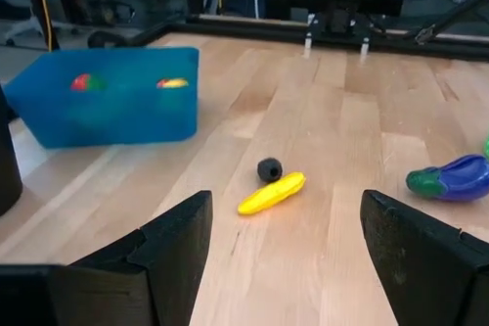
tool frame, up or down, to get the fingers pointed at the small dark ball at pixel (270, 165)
down
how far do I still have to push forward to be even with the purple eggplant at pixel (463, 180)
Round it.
5 in
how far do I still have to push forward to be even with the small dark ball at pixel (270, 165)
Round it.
6 in
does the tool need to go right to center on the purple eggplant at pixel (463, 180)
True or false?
true
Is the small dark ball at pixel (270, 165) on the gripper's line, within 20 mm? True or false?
false
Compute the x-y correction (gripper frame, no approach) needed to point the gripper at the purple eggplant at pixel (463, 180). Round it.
right: 6 in, then down: 2 in
